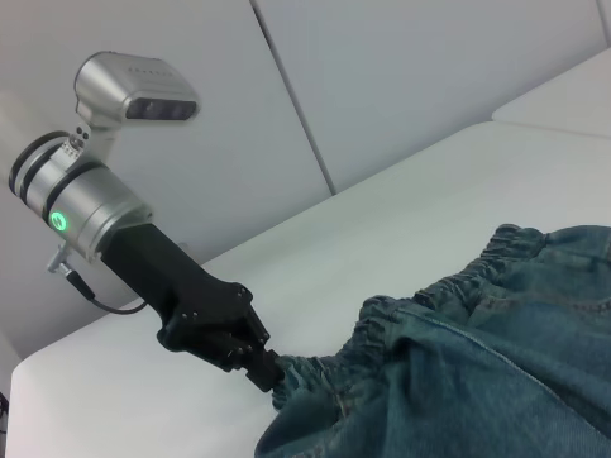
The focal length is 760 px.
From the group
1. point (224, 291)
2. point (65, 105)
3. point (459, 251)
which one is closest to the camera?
point (224, 291)

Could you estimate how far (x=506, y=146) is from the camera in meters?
0.798

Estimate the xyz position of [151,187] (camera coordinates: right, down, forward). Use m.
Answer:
(-0.166, -0.044, 0.821)

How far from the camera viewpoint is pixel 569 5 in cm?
90.6

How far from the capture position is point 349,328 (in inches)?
22.83

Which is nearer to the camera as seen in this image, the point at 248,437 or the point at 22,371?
the point at 248,437

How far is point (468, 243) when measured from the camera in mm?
628

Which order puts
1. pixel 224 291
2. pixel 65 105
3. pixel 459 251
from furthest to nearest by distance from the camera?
pixel 65 105, pixel 459 251, pixel 224 291

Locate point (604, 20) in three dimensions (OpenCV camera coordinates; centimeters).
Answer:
(35.2, -24.6, 92.6)

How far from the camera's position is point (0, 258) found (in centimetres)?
79.7

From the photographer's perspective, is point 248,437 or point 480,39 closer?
point 248,437

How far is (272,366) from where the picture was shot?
1.659 feet

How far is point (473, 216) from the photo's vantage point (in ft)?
2.207

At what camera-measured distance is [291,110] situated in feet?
2.764

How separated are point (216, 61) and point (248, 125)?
0.077 metres

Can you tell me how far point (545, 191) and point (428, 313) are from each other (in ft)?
0.709

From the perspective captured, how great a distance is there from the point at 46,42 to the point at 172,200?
20.3cm

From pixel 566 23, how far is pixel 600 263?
1.666ft

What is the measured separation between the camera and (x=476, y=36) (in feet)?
2.897

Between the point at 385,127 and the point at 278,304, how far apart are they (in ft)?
0.988

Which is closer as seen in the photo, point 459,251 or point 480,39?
point 459,251

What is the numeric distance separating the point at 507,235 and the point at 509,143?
0.845 feet

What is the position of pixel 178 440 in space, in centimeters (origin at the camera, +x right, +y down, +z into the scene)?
(-8.9, 14.8, 53.4)
